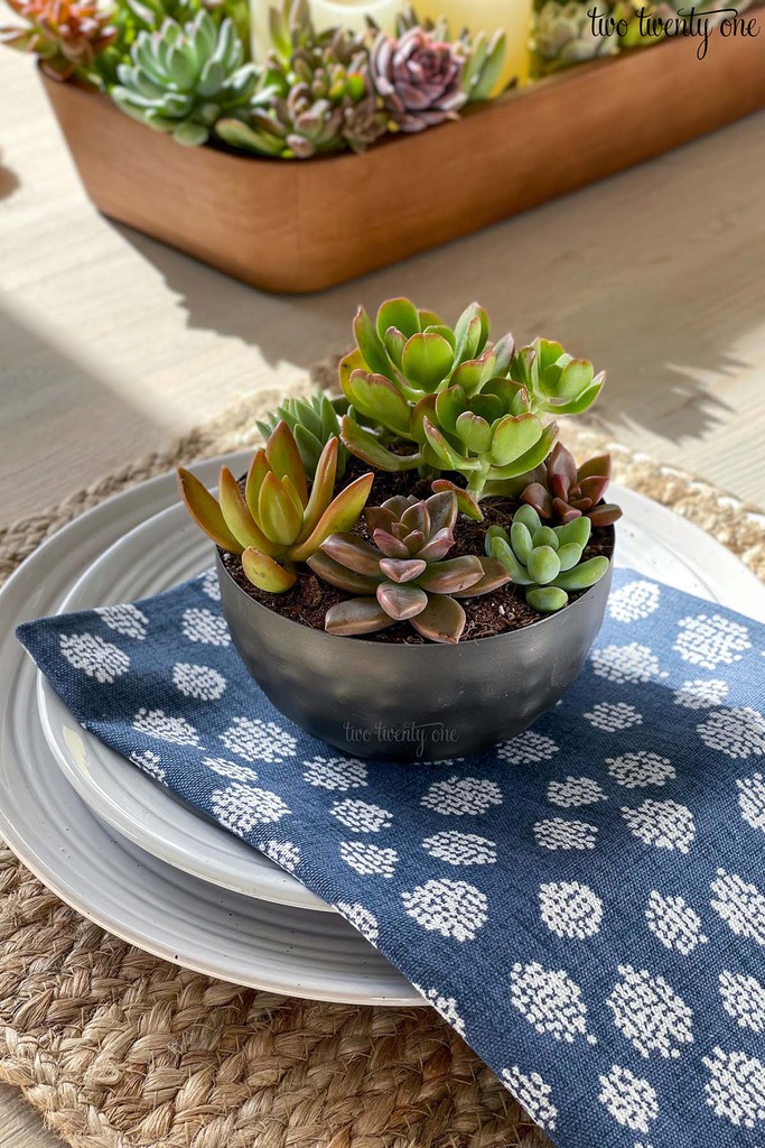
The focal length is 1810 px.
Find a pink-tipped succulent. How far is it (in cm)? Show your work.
Position in the image: (404, 572)
Edge pixels: (320, 576), (498, 563)
Apparent size = sqrt((498 - 320)**2 + (576 - 563)**2) = 178 px
Real size ~ 5.7 cm
Distance from the camera = focal length * real size / apparent size = 1810 * 5.7 / 178 = 58.0 cm
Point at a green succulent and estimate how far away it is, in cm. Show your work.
Position in the image: (455, 395)
Edge pixels: (339, 377), (582, 409)
Apparent size = sqrt((582 - 339)**2 + (409 - 377)**2) = 245 px
Real size ~ 8.2 cm
Distance from the camera = focal length * real size / apparent size = 1810 * 8.2 / 245 = 60.6 cm
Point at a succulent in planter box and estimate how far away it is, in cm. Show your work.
Position in the image: (185, 77)
Edge pixels: (117, 104), (243, 53)
Apparent size = sqrt((243 - 117)**2 + (104 - 53)**2) = 136 px
Real size ~ 7.4 cm
Distance from the camera = focal length * real size / apparent size = 1810 * 7.4 / 136 = 98.5 cm
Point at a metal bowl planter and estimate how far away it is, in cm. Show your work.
Position in the image: (413, 678)
Edge pixels: (251, 675), (571, 678)
Apparent size = sqrt((571 - 251)**2 + (678 - 675)**2) = 320 px
Real size ~ 10.4 cm
Distance from the camera = focal length * real size / apparent size = 1810 * 10.4 / 320 = 58.8 cm
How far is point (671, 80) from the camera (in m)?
1.20
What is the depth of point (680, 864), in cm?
57.8
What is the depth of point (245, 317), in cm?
102.9
